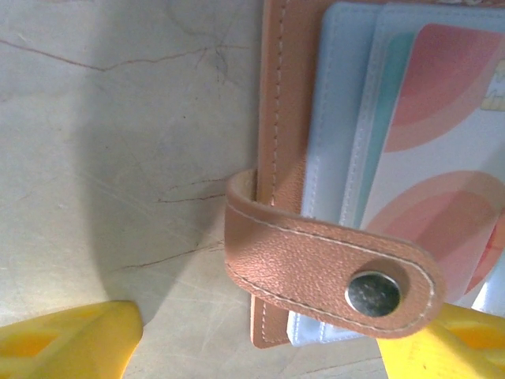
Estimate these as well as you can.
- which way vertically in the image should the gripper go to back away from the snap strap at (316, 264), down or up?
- Down
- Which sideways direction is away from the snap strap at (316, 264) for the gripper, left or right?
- Left
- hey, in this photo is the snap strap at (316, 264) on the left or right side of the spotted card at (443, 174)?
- Left
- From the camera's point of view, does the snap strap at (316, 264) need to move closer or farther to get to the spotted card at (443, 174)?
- Farther
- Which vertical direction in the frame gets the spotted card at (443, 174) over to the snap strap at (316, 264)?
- Down
